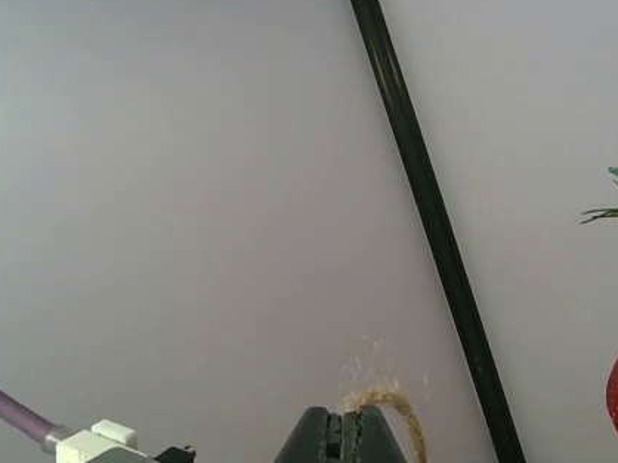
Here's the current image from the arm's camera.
Give the 3D distance separating the spot at (598, 406) and the spot at (226, 379).
A: 22.6 cm B: 48.3 cm
-> B
Is it the spot at (380, 243) or the spot at (532, 184) that's closer to the camera?
A: the spot at (532, 184) B: the spot at (380, 243)
-> A
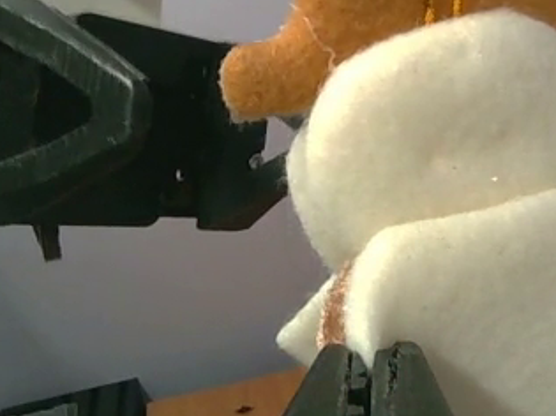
Give the 3D distance separating the spot at (240, 371) and the spot at (89, 55).
A: 269.5 cm B: 171.3 cm C: 69.2 cm D: 108.9 cm
-> C
Is it the spot at (532, 115) or the spot at (240, 371) that's closer to the camera?
A: the spot at (532, 115) B: the spot at (240, 371)
-> A
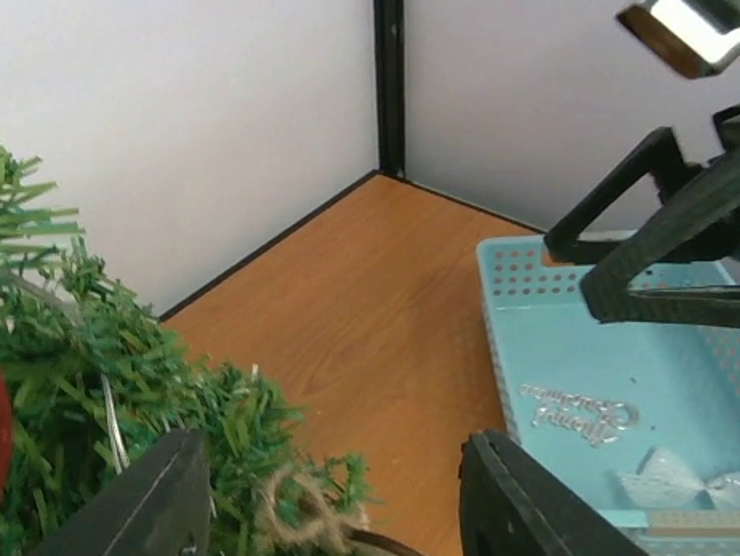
Give the 3D distance separating the spot at (538, 74) and the spot at (218, 221).
A: 41.8 cm B: 64.0 cm C: 98.0 cm D: 150.2 cm
-> A
Is it the spot at (692, 329) or the spot at (463, 44) that's closer to the camera?
A: the spot at (692, 329) B: the spot at (463, 44)
-> A
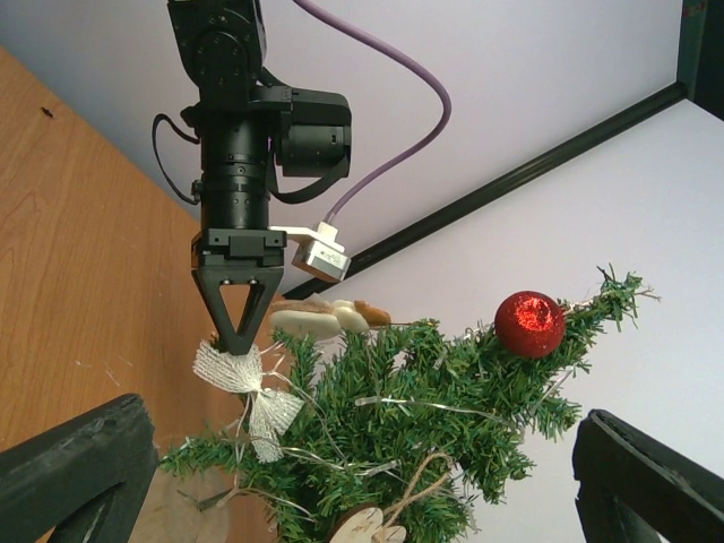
Give the 3D distance separating the spot at (114, 355) and the spot at (463, 226).
A: 71.8 cm B: 565.2 cm C: 142.8 cm D: 284.1 cm
-> A
Is it the spot at (484, 286) or the spot at (114, 355) that's closer to the camera?
A: the spot at (484, 286) B: the spot at (114, 355)
-> B
